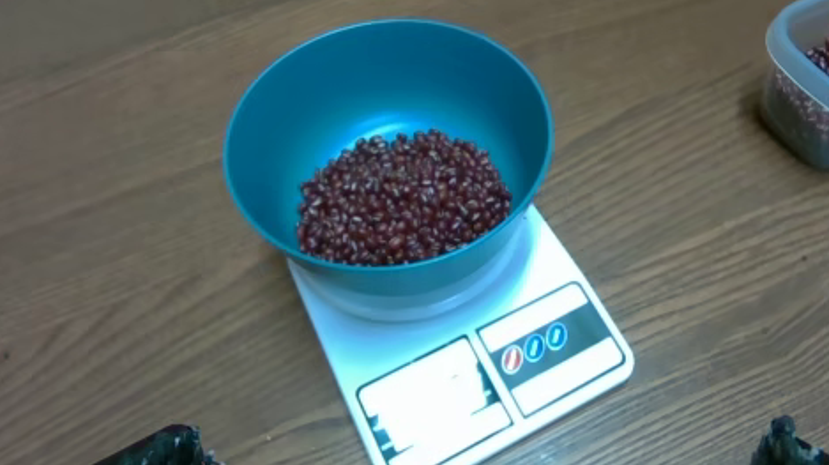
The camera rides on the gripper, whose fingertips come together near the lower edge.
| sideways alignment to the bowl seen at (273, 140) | 121 mm to the left |
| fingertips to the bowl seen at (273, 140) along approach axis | 250 mm |
